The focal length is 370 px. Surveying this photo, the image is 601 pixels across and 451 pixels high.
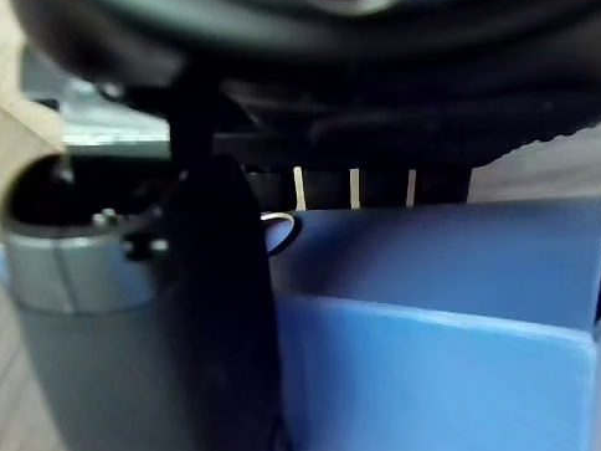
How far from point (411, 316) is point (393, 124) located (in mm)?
31

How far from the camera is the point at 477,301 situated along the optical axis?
0.189ft

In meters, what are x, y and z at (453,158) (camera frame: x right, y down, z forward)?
(0.032, -0.014, 0.075)

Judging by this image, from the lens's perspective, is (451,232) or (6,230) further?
(451,232)

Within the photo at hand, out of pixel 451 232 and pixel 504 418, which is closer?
pixel 504 418

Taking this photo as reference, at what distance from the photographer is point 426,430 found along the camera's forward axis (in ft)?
0.214

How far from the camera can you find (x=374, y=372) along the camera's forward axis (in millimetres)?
67

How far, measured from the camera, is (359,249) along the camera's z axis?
3.21 inches

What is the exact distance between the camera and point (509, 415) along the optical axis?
0.183ft

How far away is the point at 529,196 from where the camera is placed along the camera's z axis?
18.6 centimetres

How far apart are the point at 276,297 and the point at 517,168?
0.160 metres

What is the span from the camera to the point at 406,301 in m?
0.062

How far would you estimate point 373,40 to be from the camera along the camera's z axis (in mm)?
43

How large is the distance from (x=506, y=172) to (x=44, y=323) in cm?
19.4

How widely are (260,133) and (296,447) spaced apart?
68mm

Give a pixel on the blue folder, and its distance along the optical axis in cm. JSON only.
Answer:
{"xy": [437, 414], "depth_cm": 6.3}

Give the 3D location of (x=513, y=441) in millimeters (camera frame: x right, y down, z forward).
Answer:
(36, 36, 57)
